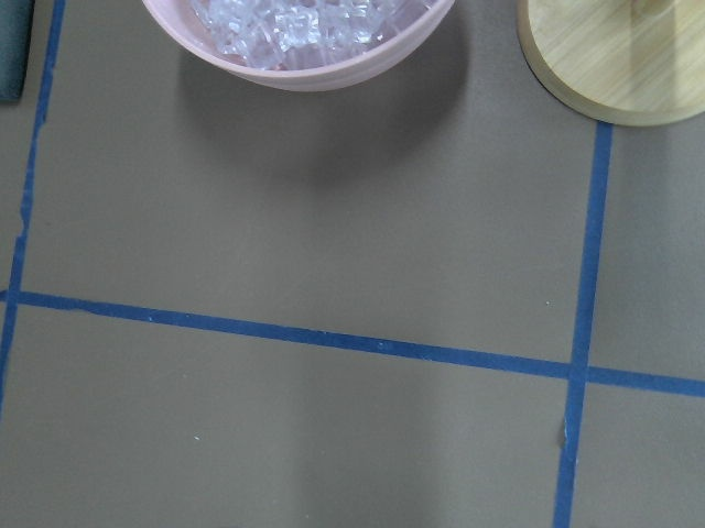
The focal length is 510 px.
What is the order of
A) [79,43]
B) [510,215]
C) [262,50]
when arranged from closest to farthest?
[262,50]
[510,215]
[79,43]

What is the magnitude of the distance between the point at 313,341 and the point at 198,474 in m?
0.124

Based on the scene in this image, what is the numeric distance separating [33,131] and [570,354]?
0.420 m

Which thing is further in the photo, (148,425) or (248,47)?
(148,425)

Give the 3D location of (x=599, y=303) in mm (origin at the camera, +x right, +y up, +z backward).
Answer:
(157, -26, -323)

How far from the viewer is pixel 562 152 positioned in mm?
331

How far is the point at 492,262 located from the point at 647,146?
121 mm

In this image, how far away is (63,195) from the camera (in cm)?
38.2

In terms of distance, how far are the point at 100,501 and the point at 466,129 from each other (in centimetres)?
36.8

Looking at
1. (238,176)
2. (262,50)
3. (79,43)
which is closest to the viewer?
(262,50)

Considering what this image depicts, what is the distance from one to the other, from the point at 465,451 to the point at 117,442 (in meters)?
0.245

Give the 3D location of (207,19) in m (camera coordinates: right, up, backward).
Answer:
(-0.090, 0.151, -0.314)

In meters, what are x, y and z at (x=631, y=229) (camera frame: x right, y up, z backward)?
(0.177, 0.021, -0.322)

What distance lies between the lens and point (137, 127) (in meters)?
0.376

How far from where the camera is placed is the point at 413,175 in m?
0.344

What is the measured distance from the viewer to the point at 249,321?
1.167 ft

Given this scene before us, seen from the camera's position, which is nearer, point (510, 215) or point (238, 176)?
point (510, 215)

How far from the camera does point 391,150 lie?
1.139ft

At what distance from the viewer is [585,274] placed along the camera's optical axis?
325 mm

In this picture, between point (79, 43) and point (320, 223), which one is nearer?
point (320, 223)

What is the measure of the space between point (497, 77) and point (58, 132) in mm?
324

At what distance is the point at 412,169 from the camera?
0.344m

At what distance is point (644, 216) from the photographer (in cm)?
32.2
